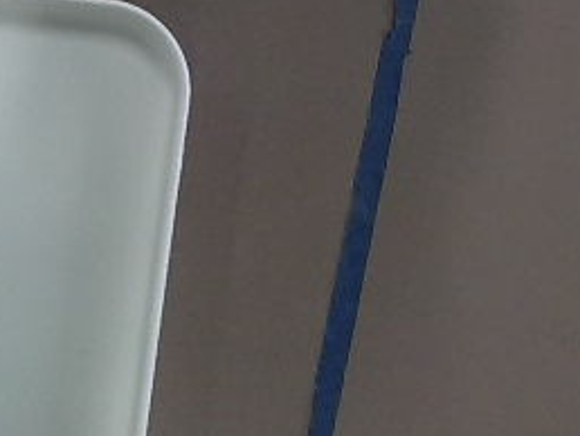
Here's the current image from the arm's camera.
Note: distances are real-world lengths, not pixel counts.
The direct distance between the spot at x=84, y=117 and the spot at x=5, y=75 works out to 1.3 inches.
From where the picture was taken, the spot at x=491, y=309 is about 15.4 inches away.
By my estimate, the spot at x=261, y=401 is 14.9 inches from the camera.
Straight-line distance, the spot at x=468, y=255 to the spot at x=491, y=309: 0.8 inches.
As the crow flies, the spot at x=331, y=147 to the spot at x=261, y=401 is 3.7 inches.
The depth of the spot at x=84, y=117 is 14.6 inches.
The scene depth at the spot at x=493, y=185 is 15.4 inches.
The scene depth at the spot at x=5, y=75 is 14.5 inches.
